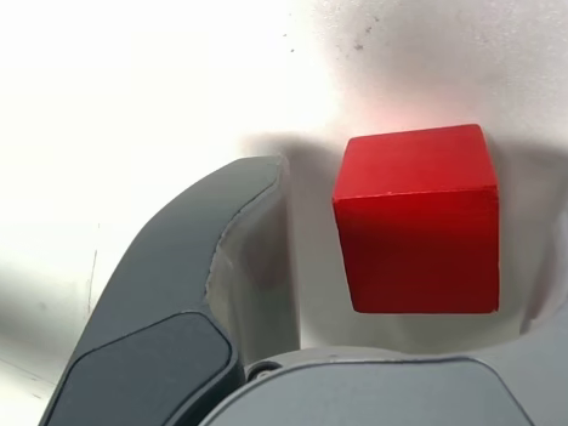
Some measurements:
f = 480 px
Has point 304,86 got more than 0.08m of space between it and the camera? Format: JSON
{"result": true}
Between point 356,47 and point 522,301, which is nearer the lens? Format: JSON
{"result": "point 356,47"}
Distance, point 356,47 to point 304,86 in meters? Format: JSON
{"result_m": 0.020}
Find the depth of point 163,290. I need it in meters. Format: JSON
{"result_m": 0.080}
